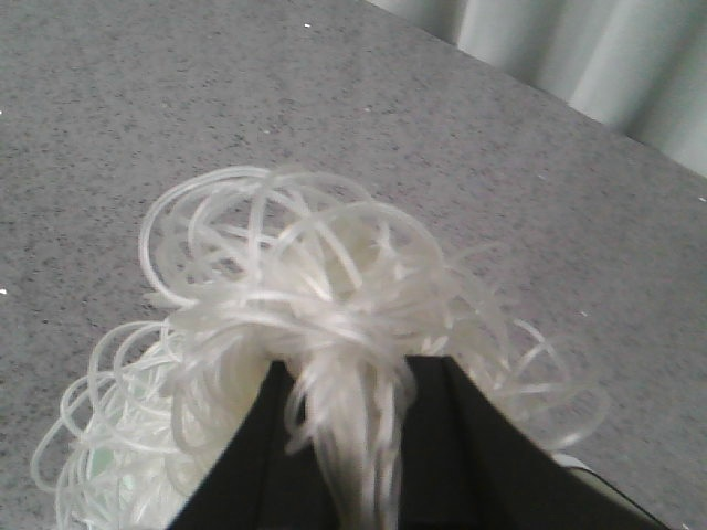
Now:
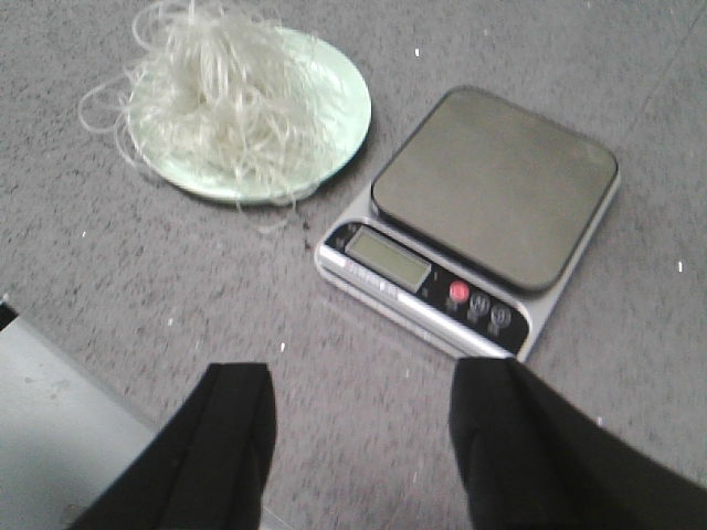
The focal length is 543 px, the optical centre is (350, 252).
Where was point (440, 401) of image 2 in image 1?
out of view
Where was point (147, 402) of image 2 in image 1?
out of view
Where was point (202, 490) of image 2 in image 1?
on the gripper
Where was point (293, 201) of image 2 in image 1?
out of view
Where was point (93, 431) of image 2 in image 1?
out of view
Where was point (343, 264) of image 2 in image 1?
out of view
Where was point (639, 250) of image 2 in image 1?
out of view
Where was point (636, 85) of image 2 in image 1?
out of view
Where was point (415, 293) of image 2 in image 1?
out of view
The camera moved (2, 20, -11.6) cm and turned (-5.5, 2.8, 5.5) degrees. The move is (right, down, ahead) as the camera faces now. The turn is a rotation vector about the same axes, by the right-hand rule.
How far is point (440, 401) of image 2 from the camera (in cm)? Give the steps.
Match in image 1: out of view, so can't triangulate
Estimated depth ≈ 33.1 cm
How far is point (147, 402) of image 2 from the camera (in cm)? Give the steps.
Match in image 1: out of view, so can't triangulate
Estimated depth ≈ 32.1 cm
